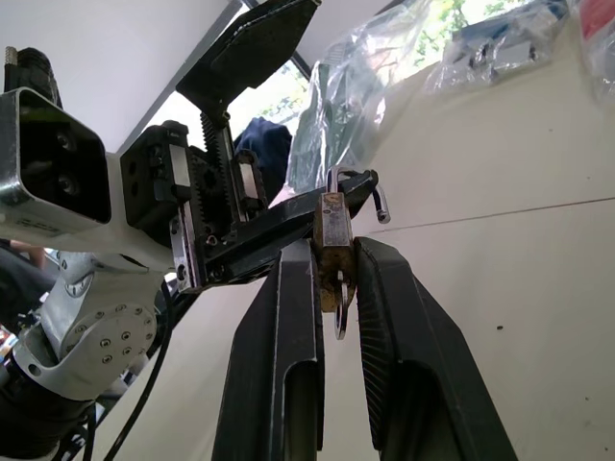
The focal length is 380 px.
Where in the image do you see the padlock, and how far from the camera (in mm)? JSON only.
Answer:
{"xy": [332, 235], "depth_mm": 96}

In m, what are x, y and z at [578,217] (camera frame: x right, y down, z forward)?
(0.157, -0.007, 0.212)

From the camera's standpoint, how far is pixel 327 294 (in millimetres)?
99

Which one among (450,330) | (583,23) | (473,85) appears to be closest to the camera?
(450,330)

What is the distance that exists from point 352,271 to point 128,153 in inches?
4.28

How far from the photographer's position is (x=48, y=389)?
20.5 cm

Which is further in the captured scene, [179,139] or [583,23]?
[583,23]

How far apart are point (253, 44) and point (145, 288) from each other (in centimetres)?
14.9

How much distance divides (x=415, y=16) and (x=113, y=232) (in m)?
0.544

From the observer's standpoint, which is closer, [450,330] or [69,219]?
[450,330]

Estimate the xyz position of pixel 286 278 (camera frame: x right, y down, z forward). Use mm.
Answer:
(-3, 9, 75)

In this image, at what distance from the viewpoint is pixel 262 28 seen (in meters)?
0.133

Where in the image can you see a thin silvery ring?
(341,307)

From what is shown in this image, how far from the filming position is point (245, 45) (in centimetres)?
13.8

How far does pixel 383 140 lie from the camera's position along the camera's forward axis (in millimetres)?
506

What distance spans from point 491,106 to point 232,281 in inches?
13.49

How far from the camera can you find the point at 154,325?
23.4cm

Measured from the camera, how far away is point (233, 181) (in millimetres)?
171

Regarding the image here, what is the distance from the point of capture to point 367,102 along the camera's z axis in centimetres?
53.7
